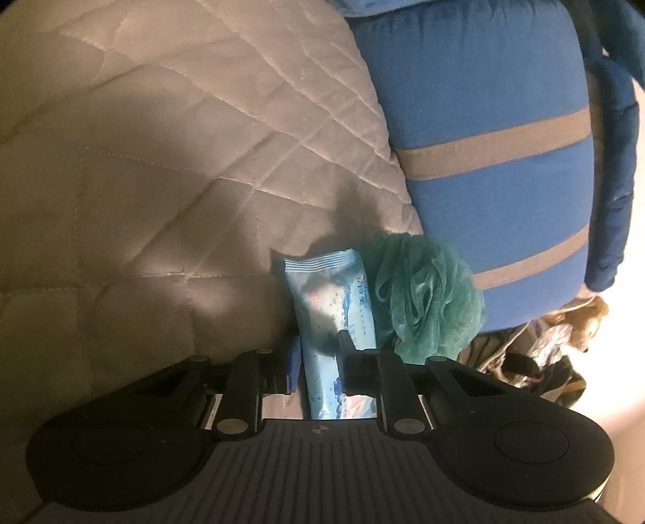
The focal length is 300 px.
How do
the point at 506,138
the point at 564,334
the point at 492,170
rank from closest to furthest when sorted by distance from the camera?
the point at 506,138
the point at 492,170
the point at 564,334

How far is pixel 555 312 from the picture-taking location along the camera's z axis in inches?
22.14

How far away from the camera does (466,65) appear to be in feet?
0.79

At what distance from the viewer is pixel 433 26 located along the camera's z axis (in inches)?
8.88

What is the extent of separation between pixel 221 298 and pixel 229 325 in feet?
0.04

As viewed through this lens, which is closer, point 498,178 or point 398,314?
point 398,314

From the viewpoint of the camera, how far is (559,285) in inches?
16.47

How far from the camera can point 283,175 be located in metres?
0.16

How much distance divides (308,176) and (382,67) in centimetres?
20.2

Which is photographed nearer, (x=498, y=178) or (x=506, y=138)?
(x=506, y=138)

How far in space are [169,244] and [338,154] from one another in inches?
6.28

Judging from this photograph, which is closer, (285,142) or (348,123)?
(285,142)

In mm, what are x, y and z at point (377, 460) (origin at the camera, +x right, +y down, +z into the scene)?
(11, 37, 48)

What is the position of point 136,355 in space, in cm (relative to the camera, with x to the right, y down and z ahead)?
(-5.8, 2.8, 7.9)

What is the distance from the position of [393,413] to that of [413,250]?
139 millimetres

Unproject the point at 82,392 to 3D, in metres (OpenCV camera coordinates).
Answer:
(-0.069, 0.036, 0.060)

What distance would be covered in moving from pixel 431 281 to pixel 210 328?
0.13 m

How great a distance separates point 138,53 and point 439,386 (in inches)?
5.92

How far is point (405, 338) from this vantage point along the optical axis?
6.89 inches

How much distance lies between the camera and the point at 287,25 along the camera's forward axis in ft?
0.52

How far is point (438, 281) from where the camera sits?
0.18m

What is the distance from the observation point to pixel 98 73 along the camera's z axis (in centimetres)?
6.3

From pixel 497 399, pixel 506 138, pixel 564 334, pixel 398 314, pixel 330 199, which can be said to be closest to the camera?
pixel 497 399
